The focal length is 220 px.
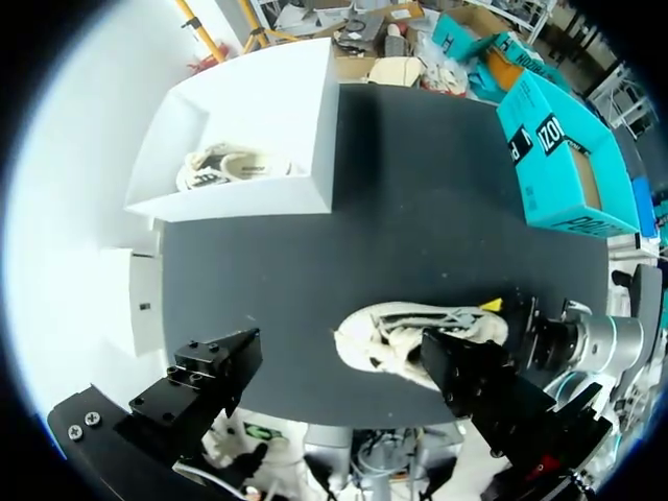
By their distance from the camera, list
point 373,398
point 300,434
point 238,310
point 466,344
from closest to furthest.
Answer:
point 466,344
point 373,398
point 238,310
point 300,434

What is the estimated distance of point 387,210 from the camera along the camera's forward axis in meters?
0.341

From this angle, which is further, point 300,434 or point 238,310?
point 300,434

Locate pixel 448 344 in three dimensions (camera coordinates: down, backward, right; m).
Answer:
(0.038, -0.082, 0.046)

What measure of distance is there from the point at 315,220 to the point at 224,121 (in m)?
0.349

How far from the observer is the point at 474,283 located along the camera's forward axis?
1.038 ft

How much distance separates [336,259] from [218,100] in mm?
476

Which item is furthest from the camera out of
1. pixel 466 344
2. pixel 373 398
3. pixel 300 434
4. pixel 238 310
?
pixel 300 434

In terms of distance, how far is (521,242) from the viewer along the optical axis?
0.309 metres

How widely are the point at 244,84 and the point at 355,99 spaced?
0.807 ft

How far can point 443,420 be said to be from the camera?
0.299 metres

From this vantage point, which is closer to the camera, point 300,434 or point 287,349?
point 287,349

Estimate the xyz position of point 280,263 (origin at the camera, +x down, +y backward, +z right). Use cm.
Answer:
(1.1, -35.2, -9.8)

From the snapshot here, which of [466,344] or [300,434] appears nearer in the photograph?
[466,344]

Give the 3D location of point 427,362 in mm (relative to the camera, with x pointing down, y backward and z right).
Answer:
(53, -95, 43)

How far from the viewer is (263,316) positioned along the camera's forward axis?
0.348 metres

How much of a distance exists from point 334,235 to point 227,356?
0.289 metres

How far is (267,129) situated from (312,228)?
235 millimetres

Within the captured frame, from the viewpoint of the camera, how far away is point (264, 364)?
34.3 cm

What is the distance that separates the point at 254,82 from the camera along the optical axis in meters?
0.337

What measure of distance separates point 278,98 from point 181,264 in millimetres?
415

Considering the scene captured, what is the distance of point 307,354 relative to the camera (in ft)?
1.103

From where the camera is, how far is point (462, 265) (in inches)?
12.65
